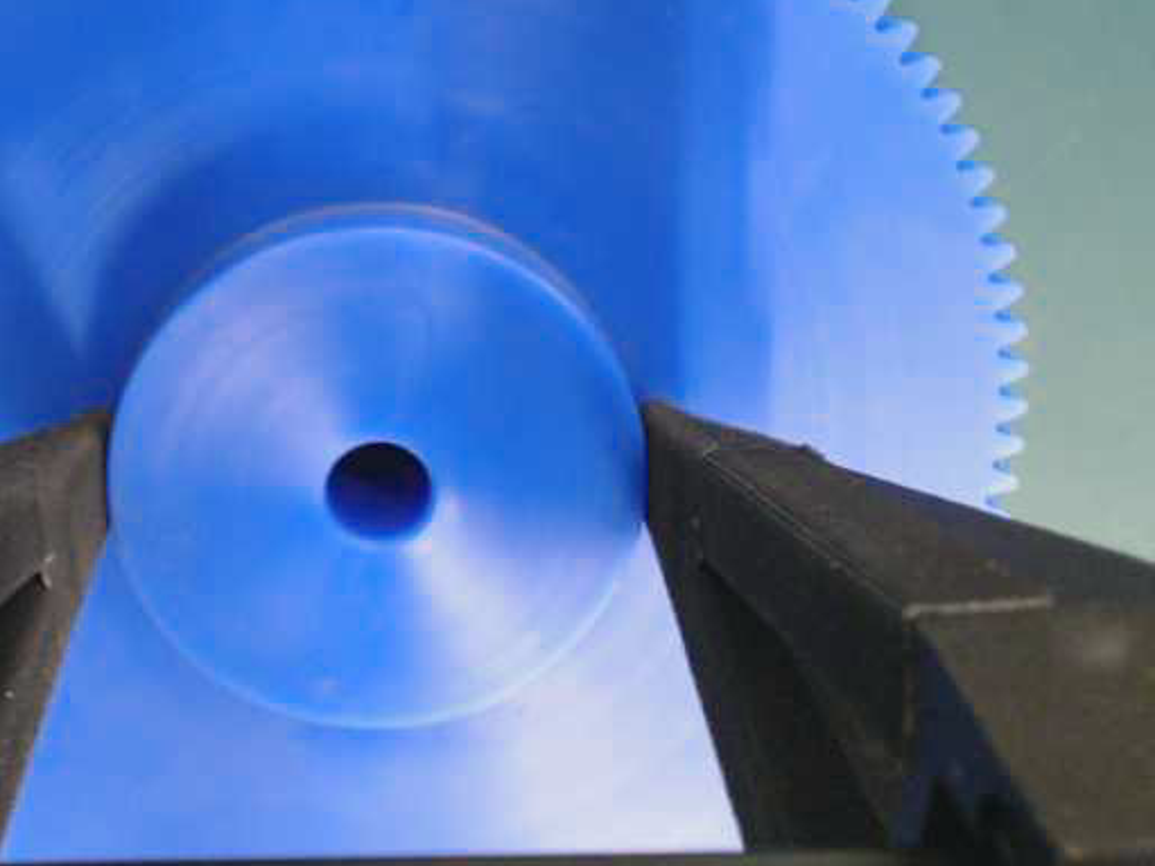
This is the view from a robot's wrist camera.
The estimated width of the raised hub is 5.8 cm.
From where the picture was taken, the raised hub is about 16.8 cm away.
